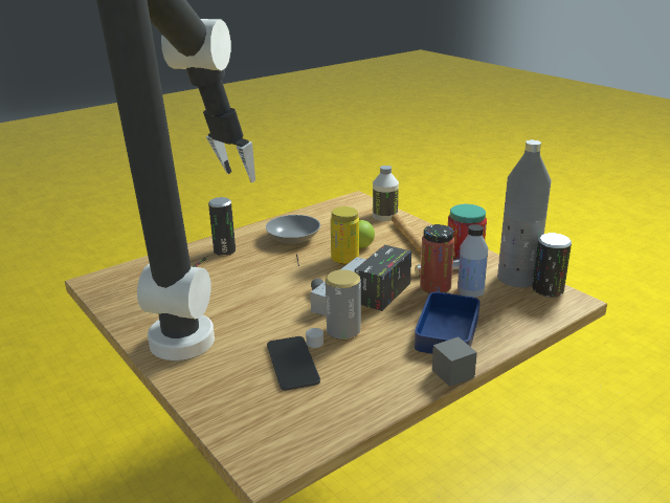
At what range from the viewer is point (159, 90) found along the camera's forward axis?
105.8 centimetres

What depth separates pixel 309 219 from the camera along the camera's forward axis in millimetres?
1739

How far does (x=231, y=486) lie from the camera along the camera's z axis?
1.001 metres

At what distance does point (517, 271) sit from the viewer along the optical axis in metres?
1.454

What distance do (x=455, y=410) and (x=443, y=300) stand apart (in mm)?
843

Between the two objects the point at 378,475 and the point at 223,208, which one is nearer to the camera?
the point at 223,208

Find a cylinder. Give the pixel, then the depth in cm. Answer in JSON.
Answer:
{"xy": [314, 337], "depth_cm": 127.1}

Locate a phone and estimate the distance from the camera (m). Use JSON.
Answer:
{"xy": [293, 363], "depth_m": 1.226}

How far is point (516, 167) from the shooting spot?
4.557ft

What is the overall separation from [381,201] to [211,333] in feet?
2.177

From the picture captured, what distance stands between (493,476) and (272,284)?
872mm

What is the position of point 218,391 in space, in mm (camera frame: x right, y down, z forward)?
(-201, 241, 1171)

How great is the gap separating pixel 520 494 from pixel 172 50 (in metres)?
1.403

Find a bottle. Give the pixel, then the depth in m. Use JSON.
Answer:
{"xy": [385, 195], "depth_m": 1.758}

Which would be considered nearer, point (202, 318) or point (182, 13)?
point (182, 13)

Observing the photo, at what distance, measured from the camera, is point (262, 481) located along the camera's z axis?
985 mm

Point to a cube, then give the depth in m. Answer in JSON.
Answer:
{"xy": [453, 362], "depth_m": 1.149}

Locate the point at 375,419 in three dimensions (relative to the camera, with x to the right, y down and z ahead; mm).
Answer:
(65, 272, 1099)

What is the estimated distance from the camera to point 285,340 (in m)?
1.292

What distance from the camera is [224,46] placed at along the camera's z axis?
1313 mm
